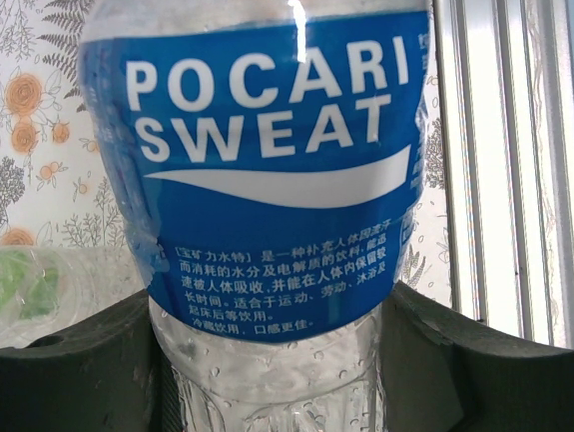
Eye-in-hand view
[request] What's the camera depth reading for the spot at pixel (509, 117)? (in cm) A rough figure will do.
[reply] 29
[request] Let me know the depth of the spot at pixel (172, 292). (in cm) A rough figure will do.
[reply] 7
[request] How far are the spot at pixel (327, 278) and the spot at pixel (366, 287) from each other? (in cm) A rough figure will do.
[reply] 1
[request] I'd like to know the distance between the spot at pixel (109, 405) and the spot at pixel (62, 178). (in cm) A rough figure will do.
[reply] 34
[request] Can you tell how far the spot at pixel (490, 337) is from the camera? (in cm) A rough figure will do.
[reply] 8
[request] How much depth separates the spot at pixel (366, 287) from the spot at pixel (62, 178)? (in cm) A rough figure will do.
[reply] 28
[request] From where this photo was taken, how far away is the spot at pixel (109, 405)? (in cm) A rough figure will do.
[reply] 7
